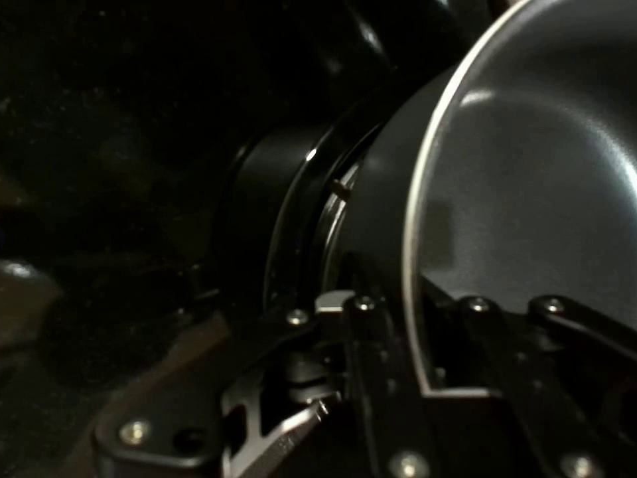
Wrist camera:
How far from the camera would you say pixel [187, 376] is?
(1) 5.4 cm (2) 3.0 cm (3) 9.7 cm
3
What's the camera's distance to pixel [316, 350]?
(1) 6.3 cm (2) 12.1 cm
2
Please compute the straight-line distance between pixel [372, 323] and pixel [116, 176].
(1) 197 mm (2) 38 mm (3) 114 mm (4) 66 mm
3
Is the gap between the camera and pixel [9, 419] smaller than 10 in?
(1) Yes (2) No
1
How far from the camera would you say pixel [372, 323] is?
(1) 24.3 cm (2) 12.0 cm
2
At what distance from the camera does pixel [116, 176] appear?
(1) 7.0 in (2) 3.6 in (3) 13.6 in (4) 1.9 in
1
